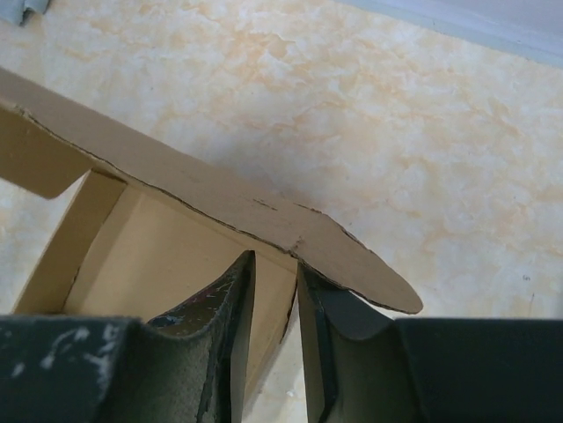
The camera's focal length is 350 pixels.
From the lens, the point at (x=285, y=128) is about 16.0 inches away.
The point at (x=153, y=24) appears at a camera distance of 18.1 inches.
Measured from the camera, the point at (x=559, y=92) is 14.1 inches away.
Between the point at (x=477, y=301) and the point at (x=196, y=108), the greater distance from the camera belongs to the point at (x=196, y=108).
The point at (x=70, y=72) sits 18.7 inches from the camera.
The distance from the camera to the point at (x=408, y=136) is 15.0 inches.
